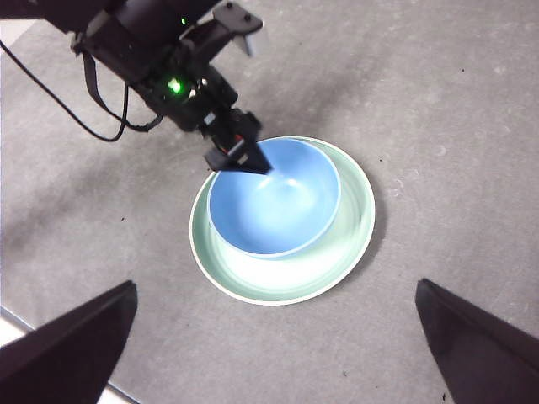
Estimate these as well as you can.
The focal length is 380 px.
[INFO] depth reading for the bowl at (274, 214): 43 cm
[INFO] the green plate at (289, 279) left/right of gripper: right
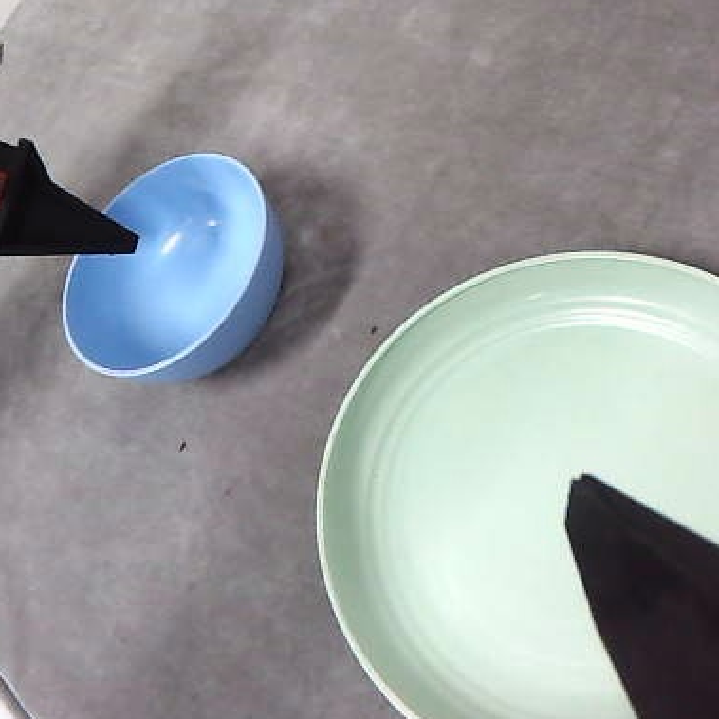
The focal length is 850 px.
[INFO] depth reading for the green plate at (630, 368): 35 cm
[INFO] the bowl at (167, 312) left/right of gripper: left
